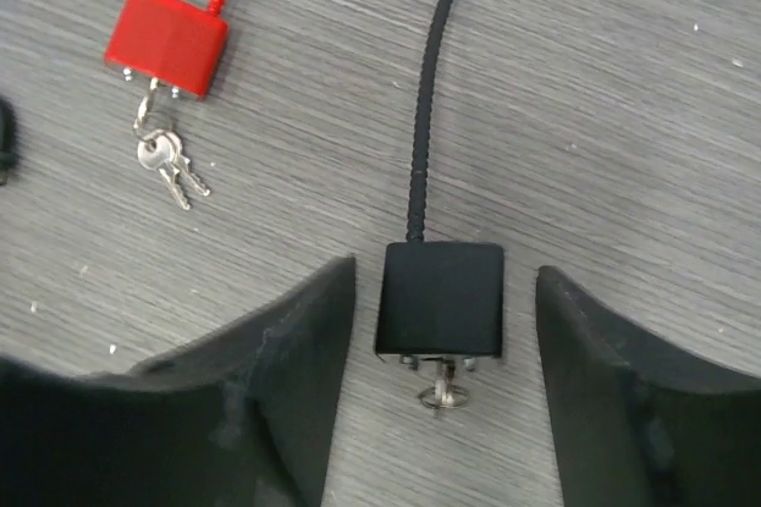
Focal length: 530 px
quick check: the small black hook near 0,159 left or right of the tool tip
Confirmed: left.
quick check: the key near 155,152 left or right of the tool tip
Confirmed: left.
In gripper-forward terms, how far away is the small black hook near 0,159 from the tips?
That'd be 5.8 centimeters.
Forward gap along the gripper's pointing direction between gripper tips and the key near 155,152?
6.6 centimeters more.
